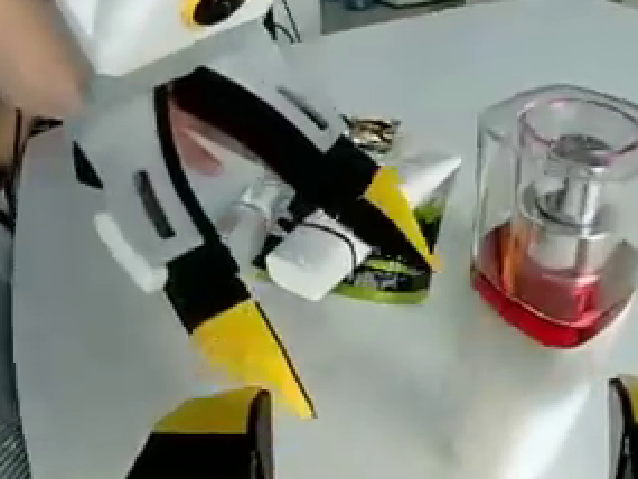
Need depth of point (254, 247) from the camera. Roughly 31.2 cm from the viewpoint.
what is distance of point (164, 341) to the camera It's about 27.2 cm away.
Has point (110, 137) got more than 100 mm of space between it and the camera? yes
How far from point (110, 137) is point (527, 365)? That's roughly 21.7 cm.
